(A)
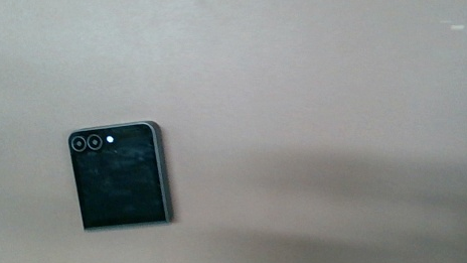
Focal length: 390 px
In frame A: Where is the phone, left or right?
left
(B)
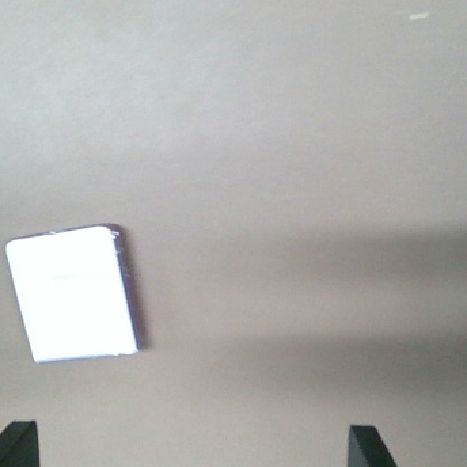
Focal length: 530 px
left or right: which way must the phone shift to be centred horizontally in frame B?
right
